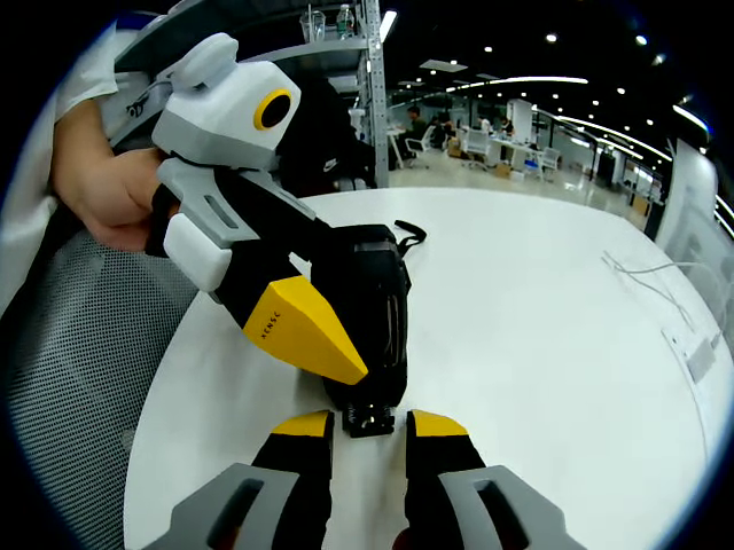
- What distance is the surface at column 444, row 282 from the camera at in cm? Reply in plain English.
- Maybe 23.5 centimetres.
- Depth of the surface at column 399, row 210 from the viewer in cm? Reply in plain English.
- Estimated at 39.1 centimetres.
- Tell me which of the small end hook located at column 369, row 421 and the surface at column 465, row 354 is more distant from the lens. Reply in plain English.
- I'd go with the surface at column 465, row 354.
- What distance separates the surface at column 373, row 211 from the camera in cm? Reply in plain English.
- It's about 39.5 centimetres away.
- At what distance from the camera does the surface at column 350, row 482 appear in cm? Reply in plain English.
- Estimated at 10.5 centimetres.
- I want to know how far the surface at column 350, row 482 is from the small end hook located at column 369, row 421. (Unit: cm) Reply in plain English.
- About 4.1 centimetres.
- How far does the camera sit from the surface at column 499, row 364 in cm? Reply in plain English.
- Maybe 15.7 centimetres.
